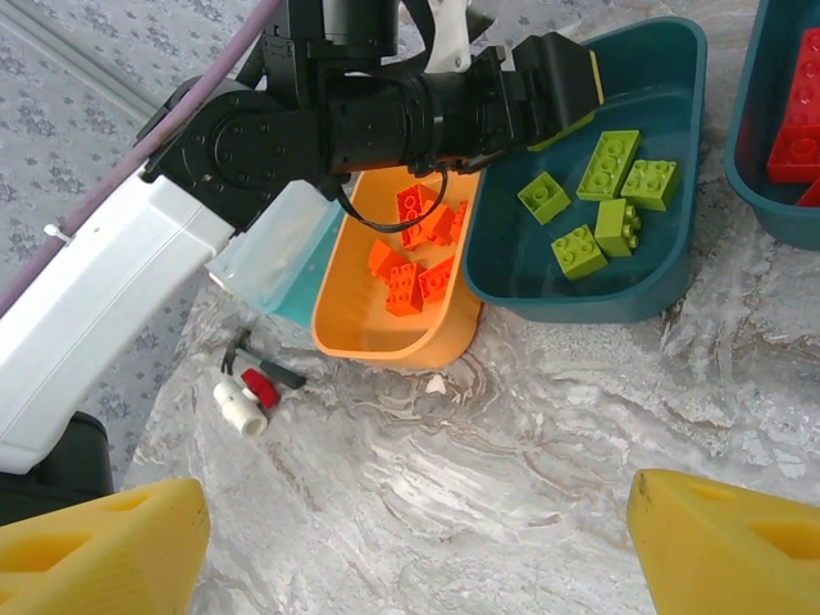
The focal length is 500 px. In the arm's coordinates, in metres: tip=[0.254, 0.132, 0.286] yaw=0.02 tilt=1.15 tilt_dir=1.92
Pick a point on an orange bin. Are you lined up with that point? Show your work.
Orange bin: pixel (354, 327)
Where the gripper would land if it went straight down: (709, 590)
Error right in the image ~ -0.252 m
Error up in the image ~ 0.254 m
Image right, in the arm's axes = (cos(yaw), sin(yaw)) = (cos(0.02), sin(0.02)) = (1.000, 0.020)
Image up, in the arm's axes = (-sin(yaw), cos(yaw)) = (-0.020, 1.000)
Move = error right * image right + error up * image up = -0.252 * (1.000, 0.020) + 0.254 * (-0.020, 1.000) = (-0.257, 0.249) m
Target = tip + move = (0.254, 0.132) + (-0.257, 0.249) = (-0.003, 0.381) m
Length of the move = sqrt((-0.257)**2 + 0.249**2) = 0.358 m
Lined up (within 0.02 m)? 0.358 >= 0.02, so no
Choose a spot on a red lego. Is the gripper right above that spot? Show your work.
Red lego: pixel (405, 301)
Where the gripper would land if it went straight down: (709, 590)
Error right in the image ~ -0.182 m
Error up in the image ~ 0.254 m
Image right, in the arm's axes = (cos(yaw), sin(yaw)) = (cos(0.02), sin(0.02)) = (1.000, 0.020)
Image up, in the arm's axes = (-sin(yaw), cos(yaw)) = (-0.020, 1.000)
Move = error right * image right + error up * image up = -0.182 * (1.000, 0.020) + 0.254 * (-0.020, 1.000) = (-0.187, 0.250) m
Target = tip + move = (0.254, 0.132) + (-0.187, 0.250) = (0.067, 0.382) m
Length of the move = sqrt((-0.187)**2 + 0.250**2) = 0.312 m
Lined up (within 0.02 m)? 0.312 >= 0.02, so no
